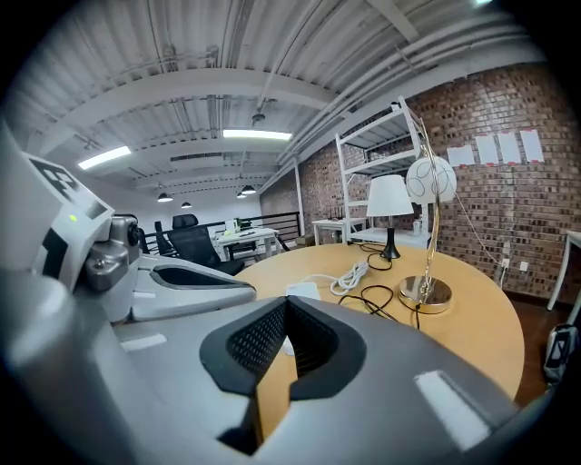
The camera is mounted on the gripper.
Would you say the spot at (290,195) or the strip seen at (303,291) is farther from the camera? The spot at (290,195).
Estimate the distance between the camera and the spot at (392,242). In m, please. Approximately 0.54 metres.
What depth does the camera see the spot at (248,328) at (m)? Approximately 0.06 metres.
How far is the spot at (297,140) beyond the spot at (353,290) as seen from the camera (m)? Approximately 2.40 metres.
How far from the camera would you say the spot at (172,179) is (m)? Approximately 3.46 metres.
